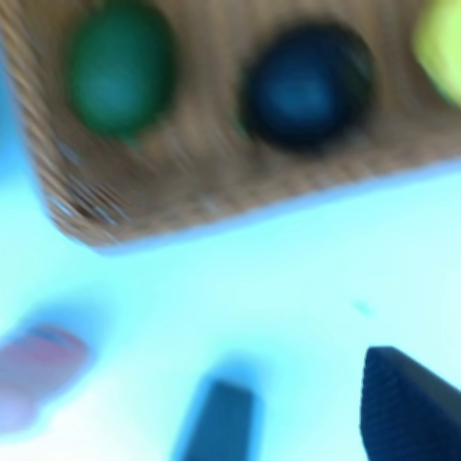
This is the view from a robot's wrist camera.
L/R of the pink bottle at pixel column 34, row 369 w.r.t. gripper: left
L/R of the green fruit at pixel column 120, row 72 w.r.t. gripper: left
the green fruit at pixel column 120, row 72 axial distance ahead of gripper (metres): 0.181
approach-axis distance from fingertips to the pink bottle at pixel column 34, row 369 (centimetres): 16.2
